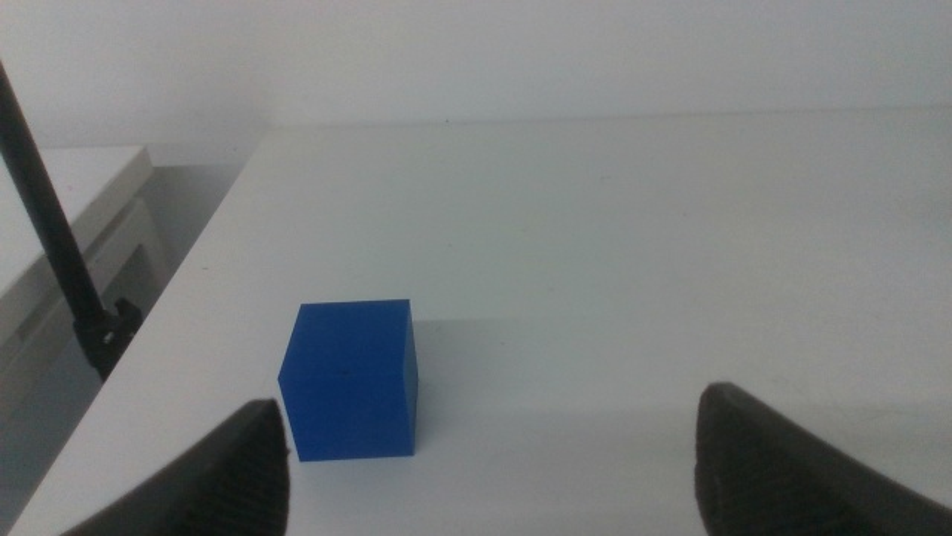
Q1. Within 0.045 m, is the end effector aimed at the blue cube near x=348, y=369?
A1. No.

